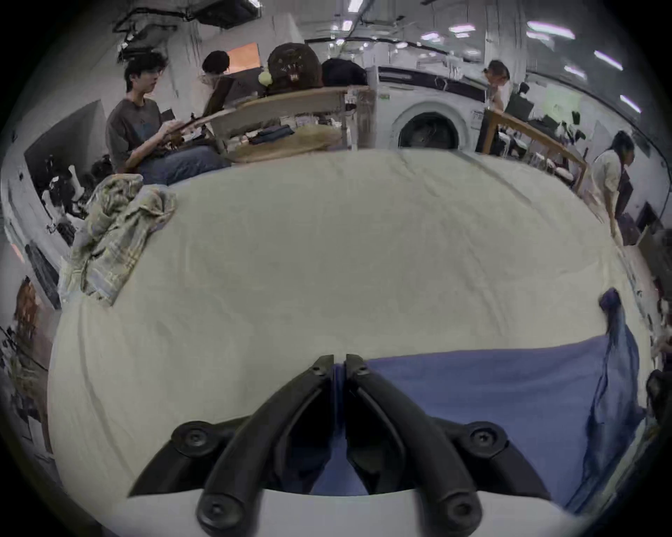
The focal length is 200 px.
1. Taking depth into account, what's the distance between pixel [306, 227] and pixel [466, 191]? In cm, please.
30.3 cm
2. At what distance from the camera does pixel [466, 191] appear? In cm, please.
30.7 cm
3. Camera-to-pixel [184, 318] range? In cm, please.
17.5 cm
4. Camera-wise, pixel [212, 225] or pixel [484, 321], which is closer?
pixel [484, 321]
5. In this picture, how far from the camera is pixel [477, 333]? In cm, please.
15.5 cm
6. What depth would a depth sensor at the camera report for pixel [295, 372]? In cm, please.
14.6 cm
